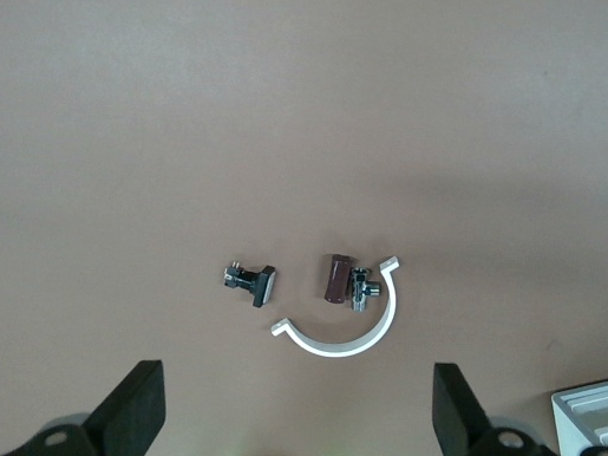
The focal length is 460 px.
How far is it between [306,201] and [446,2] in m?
0.302

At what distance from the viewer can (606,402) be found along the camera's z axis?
0.644m

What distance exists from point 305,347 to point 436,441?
0.864ft

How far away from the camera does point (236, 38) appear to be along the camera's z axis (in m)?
0.560

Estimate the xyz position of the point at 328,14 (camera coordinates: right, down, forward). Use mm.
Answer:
(30, -260, 550)

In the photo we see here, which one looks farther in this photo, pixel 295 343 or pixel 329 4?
pixel 295 343

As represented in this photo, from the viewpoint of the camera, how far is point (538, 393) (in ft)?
2.208

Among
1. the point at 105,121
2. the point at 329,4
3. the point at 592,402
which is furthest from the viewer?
the point at 592,402

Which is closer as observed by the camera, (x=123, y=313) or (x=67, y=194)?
(x=67, y=194)

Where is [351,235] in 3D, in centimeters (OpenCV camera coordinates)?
(6.4, 1.0, 61.9)

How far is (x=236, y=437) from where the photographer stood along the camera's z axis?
70.4cm

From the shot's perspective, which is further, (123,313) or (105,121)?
(123,313)

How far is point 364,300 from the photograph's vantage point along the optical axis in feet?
2.048

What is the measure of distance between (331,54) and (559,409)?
582 millimetres

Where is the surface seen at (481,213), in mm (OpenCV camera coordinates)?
(239, -20, 606)

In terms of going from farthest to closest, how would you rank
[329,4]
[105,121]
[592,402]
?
[592,402], [105,121], [329,4]

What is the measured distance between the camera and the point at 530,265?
24.50 inches

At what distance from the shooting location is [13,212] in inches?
24.62

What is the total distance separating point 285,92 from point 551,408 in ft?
1.988

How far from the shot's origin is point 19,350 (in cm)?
67.7

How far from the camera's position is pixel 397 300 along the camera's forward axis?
2.102 feet

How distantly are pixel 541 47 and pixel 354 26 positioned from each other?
23.6 centimetres

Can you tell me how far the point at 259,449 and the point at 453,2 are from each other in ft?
2.242
